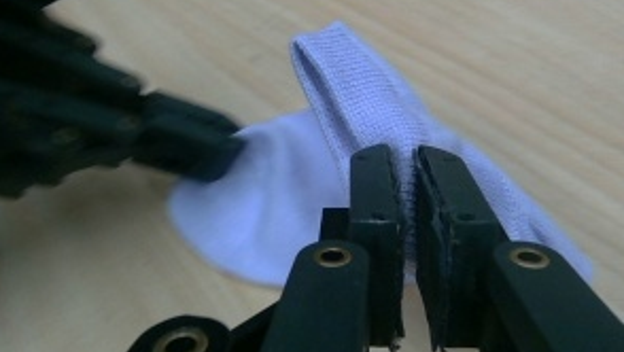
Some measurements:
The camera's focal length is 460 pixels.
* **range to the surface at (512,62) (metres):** 0.20
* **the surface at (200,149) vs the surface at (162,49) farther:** surface at (162,49)
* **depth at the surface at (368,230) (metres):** 0.08
